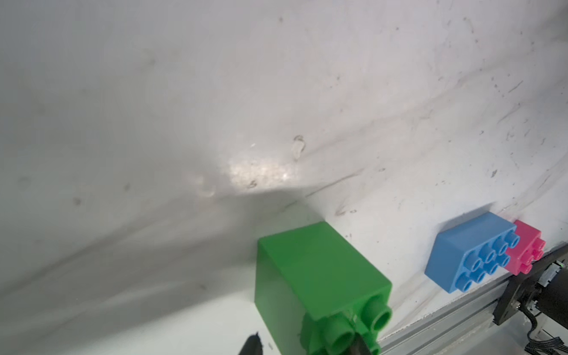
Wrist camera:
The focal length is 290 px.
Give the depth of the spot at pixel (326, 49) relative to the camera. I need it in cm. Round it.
9 cm

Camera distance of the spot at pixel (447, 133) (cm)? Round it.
14 cm

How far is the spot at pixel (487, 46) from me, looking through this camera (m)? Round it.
0.12 m

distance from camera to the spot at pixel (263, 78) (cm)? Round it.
8 cm

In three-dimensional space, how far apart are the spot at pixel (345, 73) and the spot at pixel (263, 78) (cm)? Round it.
3 cm

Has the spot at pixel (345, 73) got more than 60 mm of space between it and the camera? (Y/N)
Y

